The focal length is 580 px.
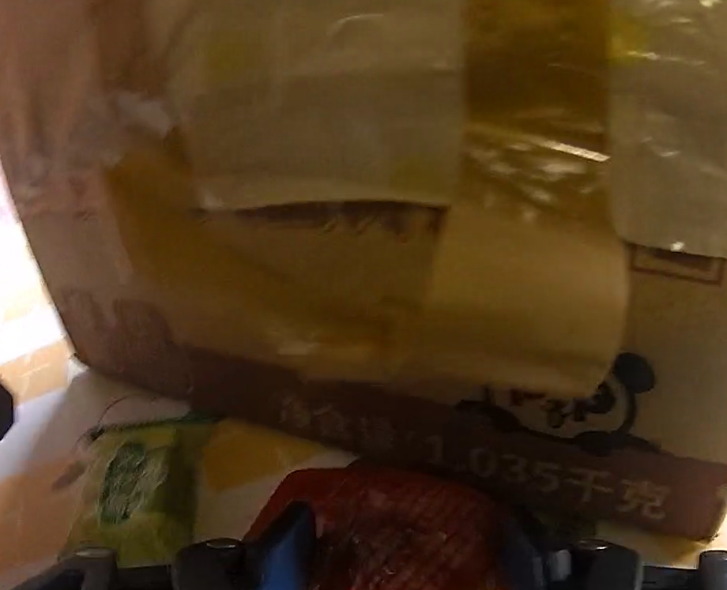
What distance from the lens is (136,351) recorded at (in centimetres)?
23.5

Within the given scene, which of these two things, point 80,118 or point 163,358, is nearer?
point 80,118

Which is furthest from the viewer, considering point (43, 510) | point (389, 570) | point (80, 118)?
point (43, 510)

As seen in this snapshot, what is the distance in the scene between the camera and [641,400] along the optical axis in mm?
130

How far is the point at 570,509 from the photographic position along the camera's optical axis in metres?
0.159

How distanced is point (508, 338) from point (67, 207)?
184mm

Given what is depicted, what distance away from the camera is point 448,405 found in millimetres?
163

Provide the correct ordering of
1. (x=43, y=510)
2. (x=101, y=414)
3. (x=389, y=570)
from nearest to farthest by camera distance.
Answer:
(x=389, y=570), (x=43, y=510), (x=101, y=414)

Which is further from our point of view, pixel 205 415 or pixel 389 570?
pixel 205 415

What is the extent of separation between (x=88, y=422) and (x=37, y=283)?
0.675 feet

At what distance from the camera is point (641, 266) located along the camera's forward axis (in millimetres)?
115

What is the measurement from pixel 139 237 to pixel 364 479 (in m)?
0.108

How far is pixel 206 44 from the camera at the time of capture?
135 mm

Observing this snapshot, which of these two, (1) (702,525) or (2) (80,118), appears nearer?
(1) (702,525)

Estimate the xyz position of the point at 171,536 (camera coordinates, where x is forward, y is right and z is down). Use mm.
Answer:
(165, -61, 73)

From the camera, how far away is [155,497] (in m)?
0.175

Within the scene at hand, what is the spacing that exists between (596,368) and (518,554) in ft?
0.152

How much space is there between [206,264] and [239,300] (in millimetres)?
15

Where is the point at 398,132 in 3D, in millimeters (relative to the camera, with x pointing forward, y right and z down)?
(124, 7, -35)

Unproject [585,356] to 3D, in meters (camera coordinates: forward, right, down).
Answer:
(0.081, 0.032, 0.008)

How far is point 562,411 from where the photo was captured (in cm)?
14.4

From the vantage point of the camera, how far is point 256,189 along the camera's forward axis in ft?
0.495
